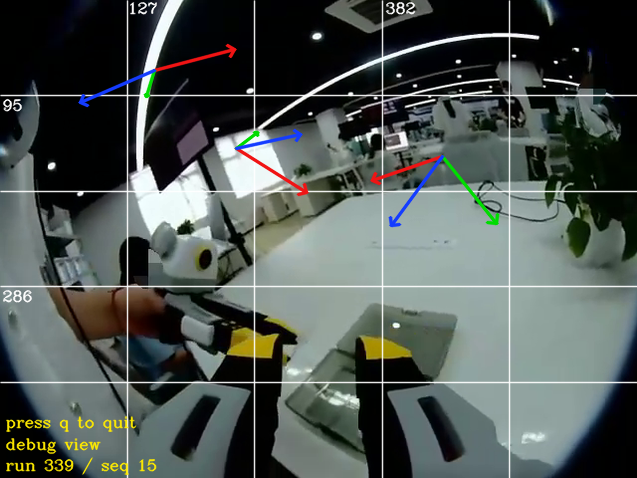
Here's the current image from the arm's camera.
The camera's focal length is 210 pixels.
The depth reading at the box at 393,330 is 0.3 m.
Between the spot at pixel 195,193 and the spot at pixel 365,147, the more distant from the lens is the spot at pixel 195,193.
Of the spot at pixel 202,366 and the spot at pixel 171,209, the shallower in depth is the spot at pixel 202,366.
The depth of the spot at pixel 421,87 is 4.4 m.
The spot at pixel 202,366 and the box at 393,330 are 0.4 m apart.
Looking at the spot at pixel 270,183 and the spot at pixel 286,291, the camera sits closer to the spot at pixel 286,291.
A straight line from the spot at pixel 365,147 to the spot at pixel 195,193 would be 3.9 m long.
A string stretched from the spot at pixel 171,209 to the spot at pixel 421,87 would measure 7.4 m.
